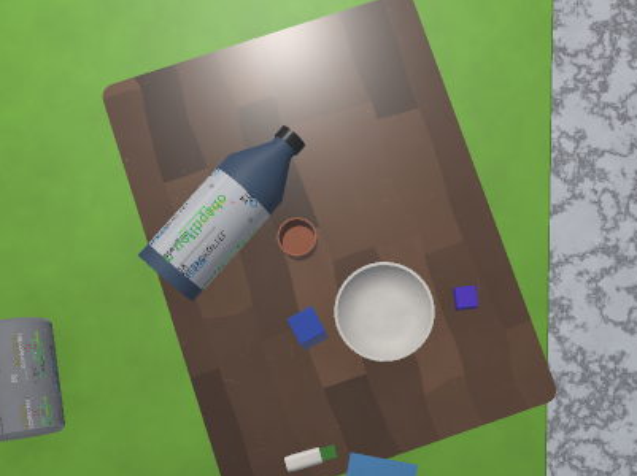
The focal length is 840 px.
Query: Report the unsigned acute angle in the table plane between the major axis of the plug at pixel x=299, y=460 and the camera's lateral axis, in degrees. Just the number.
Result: 15
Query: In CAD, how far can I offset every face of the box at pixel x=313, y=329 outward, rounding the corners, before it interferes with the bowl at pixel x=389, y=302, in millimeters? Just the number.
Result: 11
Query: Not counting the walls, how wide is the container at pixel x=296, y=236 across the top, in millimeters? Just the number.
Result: 36
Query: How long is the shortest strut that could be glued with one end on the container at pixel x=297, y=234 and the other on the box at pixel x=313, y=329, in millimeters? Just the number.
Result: 56
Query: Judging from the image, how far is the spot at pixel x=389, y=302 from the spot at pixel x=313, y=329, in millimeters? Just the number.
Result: 100
